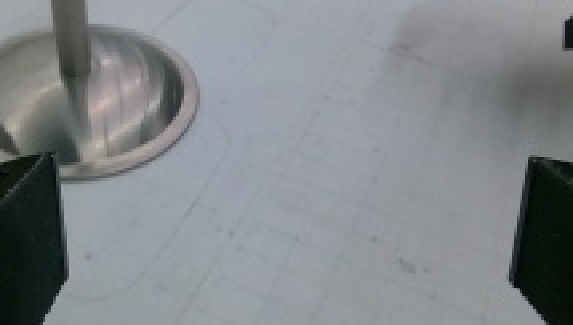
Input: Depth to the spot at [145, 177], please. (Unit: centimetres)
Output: 30.9 cm
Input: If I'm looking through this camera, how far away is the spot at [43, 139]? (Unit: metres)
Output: 0.308 m
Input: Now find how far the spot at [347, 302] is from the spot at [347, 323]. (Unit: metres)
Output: 0.011 m
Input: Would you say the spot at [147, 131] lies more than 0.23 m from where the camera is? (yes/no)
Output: yes
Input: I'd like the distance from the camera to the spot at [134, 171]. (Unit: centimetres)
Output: 31.0 cm
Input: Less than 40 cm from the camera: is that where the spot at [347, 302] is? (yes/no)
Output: yes
